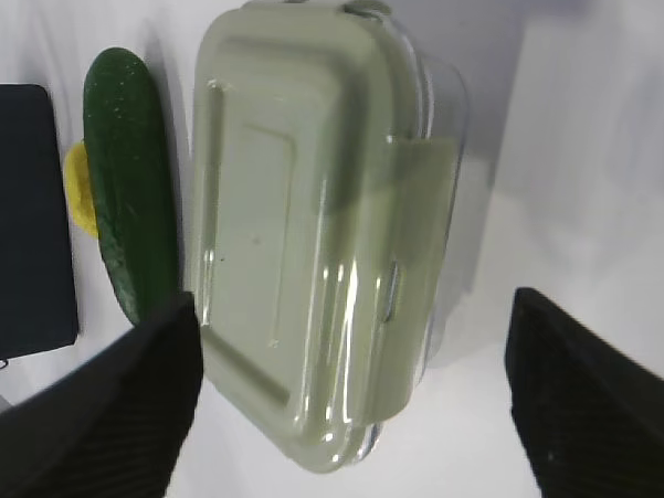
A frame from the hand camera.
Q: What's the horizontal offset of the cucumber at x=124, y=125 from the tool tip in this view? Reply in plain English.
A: Compared with the fingertips, the cucumber at x=124, y=125 sits off to the side by 12.7 centimetres left.
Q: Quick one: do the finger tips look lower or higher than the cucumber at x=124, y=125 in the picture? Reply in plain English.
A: In the picture, the finger tips appear lower than the cucumber at x=124, y=125.
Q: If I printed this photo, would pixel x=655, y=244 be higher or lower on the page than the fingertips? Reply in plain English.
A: Pixel x=655, y=244 is higher in the photo.
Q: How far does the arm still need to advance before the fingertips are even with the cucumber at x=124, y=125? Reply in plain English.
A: The axial distance from the jaws to the cucumber at x=124, y=125 is 21.1 centimetres.
